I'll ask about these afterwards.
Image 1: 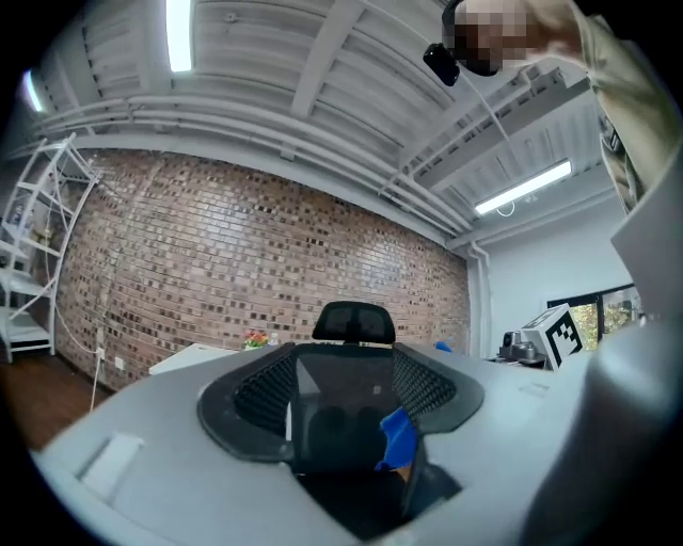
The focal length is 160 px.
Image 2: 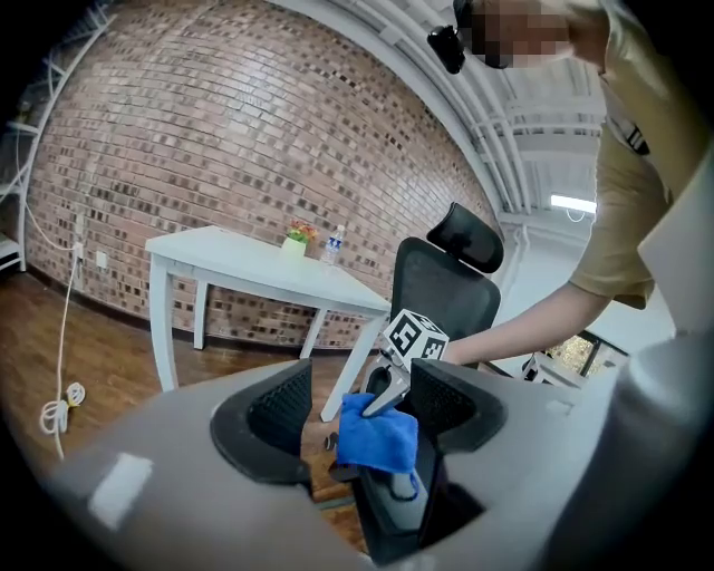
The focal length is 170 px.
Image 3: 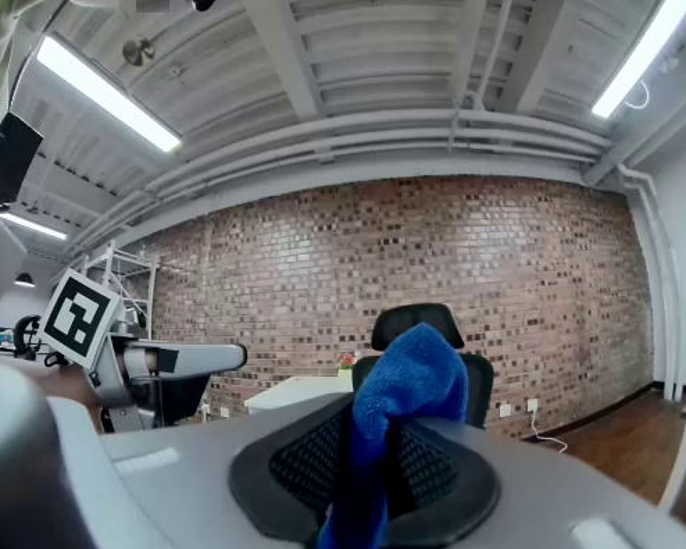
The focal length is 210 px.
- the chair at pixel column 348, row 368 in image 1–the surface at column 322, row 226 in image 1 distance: 1.3 metres
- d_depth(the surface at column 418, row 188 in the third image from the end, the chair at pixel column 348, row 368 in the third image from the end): 1.1 metres
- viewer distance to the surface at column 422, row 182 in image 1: 1.9 metres
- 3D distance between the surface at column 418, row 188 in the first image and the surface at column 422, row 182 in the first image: 0.3 metres
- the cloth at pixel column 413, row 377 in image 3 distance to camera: 0.1 metres
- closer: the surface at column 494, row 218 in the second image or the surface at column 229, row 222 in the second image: The surface at column 229, row 222 in the second image
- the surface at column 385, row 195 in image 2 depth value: 1.2 metres
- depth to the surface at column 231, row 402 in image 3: 1.6 metres
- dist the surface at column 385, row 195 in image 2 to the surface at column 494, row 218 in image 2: 2.3 metres
